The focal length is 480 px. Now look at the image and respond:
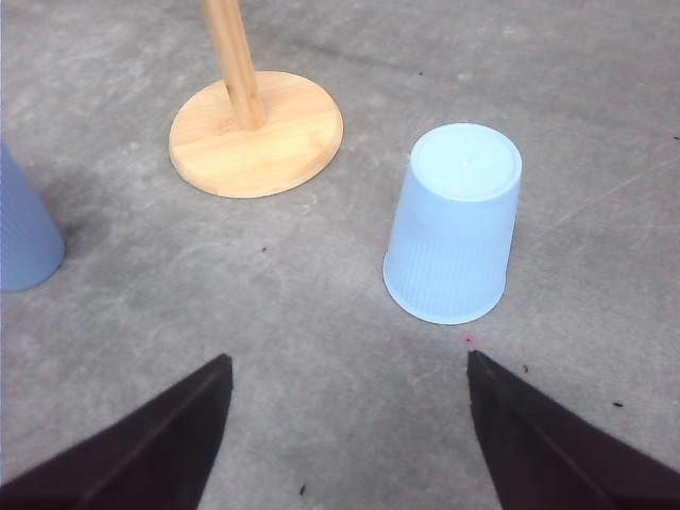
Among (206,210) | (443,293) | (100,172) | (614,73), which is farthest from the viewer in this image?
(614,73)

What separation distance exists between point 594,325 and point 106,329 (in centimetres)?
31.8

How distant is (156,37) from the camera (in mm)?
520

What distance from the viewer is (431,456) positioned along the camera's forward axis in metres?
0.268

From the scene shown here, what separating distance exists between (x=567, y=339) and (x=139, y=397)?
0.878ft

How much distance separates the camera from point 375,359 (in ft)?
0.990

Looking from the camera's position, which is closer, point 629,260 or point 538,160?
point 629,260

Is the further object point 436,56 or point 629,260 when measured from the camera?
point 436,56

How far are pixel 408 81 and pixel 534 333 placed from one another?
0.269 m

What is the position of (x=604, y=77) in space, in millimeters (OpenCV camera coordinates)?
(235, -163, 446)

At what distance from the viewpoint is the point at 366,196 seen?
1.244ft

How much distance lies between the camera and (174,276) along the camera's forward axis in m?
0.345

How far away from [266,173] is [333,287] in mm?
115

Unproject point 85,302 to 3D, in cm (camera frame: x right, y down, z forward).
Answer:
(-18.4, 3.4, 33.7)

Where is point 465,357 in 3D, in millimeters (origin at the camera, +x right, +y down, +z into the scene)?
(73, 65, 300)

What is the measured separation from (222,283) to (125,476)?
0.271 m

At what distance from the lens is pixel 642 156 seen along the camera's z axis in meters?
0.387

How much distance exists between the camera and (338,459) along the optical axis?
0.883ft

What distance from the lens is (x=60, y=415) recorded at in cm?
29.1

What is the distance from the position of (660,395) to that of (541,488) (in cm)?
24.6

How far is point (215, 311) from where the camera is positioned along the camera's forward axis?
1.072 ft

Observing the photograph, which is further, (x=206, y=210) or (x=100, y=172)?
(x=100, y=172)

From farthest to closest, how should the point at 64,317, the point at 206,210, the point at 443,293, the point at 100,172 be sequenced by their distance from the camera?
the point at 100,172 → the point at 206,210 → the point at 64,317 → the point at 443,293
